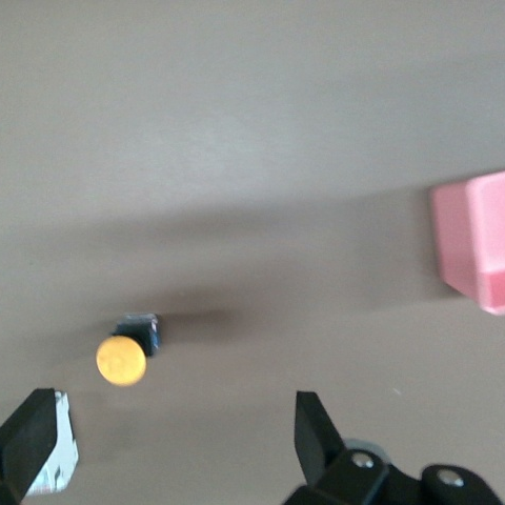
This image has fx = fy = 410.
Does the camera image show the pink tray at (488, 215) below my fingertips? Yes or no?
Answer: No
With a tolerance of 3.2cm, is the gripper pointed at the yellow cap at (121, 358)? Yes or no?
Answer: No
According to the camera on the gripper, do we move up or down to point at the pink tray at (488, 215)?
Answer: Up
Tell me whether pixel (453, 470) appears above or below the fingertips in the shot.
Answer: Below
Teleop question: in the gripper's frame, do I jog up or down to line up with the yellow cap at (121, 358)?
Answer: Down
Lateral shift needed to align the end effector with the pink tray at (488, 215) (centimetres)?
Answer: Right 27.9cm
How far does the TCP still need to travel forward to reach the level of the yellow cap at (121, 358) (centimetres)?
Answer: 14.9cm
